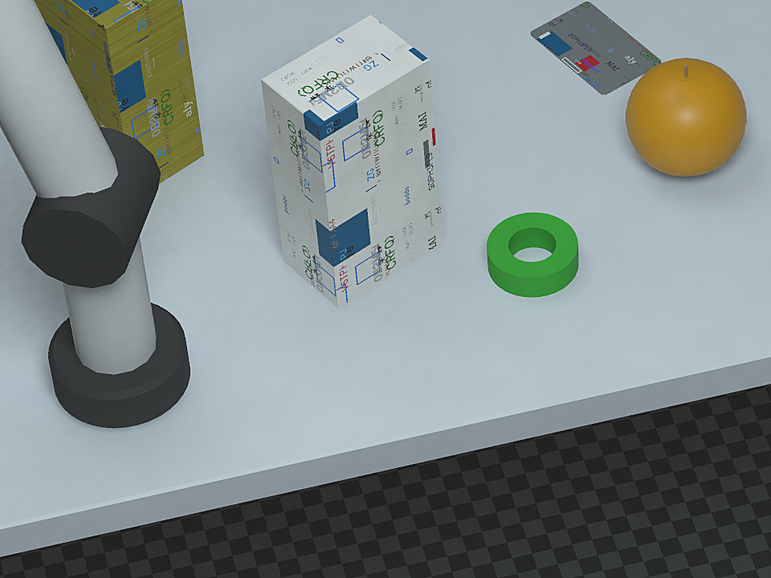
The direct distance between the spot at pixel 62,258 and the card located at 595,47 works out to 0.50 m.
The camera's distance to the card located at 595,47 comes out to 2.42 m.
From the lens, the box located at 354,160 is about 2.19 m away.
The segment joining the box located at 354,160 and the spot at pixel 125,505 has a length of 0.26 m.
